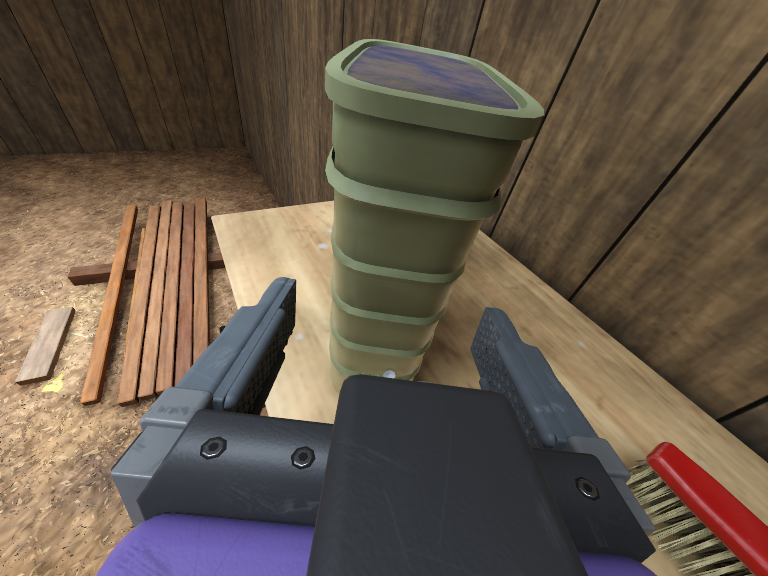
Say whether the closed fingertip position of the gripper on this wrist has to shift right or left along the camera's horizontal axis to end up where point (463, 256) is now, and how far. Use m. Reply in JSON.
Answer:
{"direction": "right", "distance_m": 0.044}

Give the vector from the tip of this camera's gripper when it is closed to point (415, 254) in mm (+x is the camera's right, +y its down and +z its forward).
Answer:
(15, -33, 9)

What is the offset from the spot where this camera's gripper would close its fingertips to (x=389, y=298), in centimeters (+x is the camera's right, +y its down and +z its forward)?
(0.1, -0.8, 3.4)

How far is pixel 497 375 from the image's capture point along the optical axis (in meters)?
0.129

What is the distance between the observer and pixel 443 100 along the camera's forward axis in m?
0.116

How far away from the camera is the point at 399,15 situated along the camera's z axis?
2.127 ft

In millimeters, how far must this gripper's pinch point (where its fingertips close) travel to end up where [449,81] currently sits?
132

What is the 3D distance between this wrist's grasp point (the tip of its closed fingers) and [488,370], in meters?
0.055

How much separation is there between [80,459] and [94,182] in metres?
1.966

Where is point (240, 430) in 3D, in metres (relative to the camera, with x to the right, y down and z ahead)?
(-0.031, 0.030, 0.064)

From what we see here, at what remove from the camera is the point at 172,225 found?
1657 millimetres

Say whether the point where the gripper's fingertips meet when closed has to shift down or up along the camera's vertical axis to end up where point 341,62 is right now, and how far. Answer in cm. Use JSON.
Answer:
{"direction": "up", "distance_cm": 12.2}

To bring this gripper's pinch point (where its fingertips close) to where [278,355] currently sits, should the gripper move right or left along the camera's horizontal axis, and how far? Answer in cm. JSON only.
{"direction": "left", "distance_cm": 4.8}

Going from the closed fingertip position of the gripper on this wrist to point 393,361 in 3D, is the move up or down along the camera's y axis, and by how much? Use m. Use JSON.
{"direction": "down", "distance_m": 0.044}

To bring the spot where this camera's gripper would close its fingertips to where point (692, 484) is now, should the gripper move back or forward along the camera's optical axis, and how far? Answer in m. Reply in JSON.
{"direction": "forward", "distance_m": 0.078}

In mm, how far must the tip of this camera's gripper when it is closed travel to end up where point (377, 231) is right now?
44

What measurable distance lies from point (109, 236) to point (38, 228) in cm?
35.7

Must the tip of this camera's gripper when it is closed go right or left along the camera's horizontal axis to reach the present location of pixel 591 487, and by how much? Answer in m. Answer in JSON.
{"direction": "right", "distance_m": 0.043}

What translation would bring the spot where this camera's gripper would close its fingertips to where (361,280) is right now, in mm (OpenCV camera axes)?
(-16, -19, 26)

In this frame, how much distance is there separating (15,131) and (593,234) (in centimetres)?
344.5
